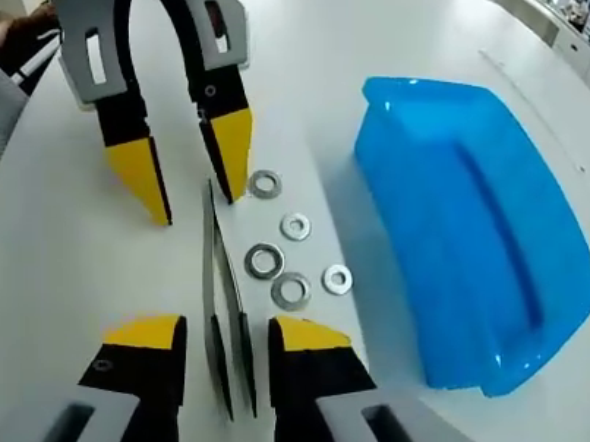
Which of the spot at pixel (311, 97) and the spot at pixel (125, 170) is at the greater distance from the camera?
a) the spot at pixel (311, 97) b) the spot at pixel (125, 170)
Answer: a
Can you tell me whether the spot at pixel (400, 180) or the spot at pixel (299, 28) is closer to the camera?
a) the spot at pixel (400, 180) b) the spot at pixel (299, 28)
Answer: a
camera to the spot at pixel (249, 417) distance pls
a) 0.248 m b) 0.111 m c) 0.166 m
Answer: b
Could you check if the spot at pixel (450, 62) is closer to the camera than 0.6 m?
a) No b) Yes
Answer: b
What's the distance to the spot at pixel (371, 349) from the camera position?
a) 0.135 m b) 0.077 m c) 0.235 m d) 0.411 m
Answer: a
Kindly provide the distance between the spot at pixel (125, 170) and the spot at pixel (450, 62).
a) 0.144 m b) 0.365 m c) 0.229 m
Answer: b
